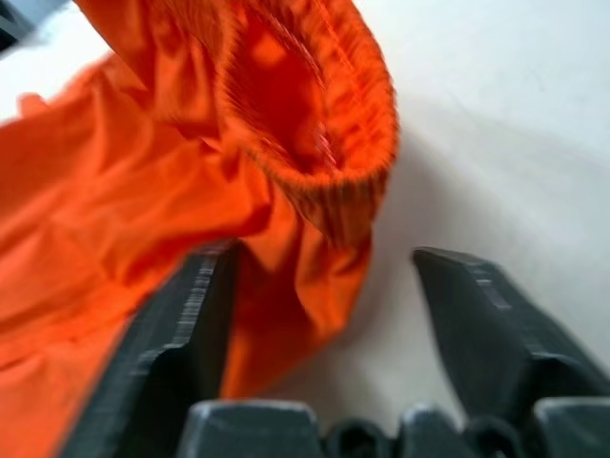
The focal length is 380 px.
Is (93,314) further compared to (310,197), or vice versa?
(93,314)

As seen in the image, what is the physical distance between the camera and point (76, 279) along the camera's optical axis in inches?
5.88

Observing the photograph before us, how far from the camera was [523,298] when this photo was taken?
0.07 metres

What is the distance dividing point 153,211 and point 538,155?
0.452ft

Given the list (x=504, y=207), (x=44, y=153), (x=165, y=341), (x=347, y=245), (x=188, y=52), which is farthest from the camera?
(x=44, y=153)

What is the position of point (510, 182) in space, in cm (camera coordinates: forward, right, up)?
(12.3, 6.9, 1.4)

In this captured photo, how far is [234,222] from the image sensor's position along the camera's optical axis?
0.415ft

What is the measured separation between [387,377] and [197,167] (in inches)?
4.37

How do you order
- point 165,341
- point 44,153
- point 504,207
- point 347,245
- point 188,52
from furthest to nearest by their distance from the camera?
point 44,153
point 188,52
point 504,207
point 347,245
point 165,341

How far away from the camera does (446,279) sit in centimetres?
8.3

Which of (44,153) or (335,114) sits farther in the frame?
(44,153)

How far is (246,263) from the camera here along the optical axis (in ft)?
0.33

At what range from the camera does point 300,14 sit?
0.10 m

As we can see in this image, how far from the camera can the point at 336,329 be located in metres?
0.09

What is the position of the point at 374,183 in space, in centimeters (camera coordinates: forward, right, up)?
(6.8, 1.3, 0.8)

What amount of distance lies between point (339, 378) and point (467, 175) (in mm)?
80

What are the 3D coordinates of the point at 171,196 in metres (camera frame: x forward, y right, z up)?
(0.151, -0.051, 0.012)

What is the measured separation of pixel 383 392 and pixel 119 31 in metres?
0.18

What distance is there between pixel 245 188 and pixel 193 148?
4.8 cm

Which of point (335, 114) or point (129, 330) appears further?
point (335, 114)

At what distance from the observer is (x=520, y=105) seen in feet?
0.45

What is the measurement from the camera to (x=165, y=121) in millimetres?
181

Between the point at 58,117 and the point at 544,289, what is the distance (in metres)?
0.25
